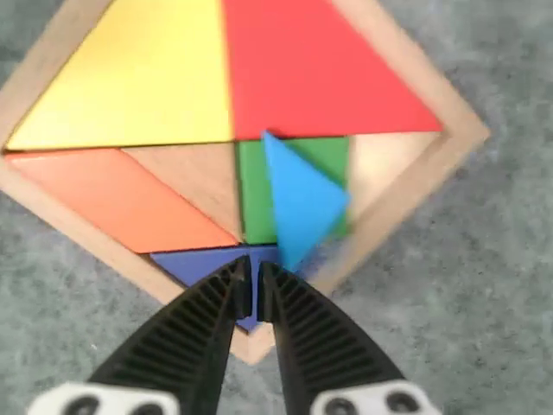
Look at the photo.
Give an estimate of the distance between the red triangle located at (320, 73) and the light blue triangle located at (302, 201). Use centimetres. 4.1 centimeters
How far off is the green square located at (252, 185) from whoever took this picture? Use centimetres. 13.1 centimeters
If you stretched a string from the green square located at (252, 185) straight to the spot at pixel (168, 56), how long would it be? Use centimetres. 4.7 centimeters
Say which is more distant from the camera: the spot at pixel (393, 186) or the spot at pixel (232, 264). the spot at pixel (393, 186)
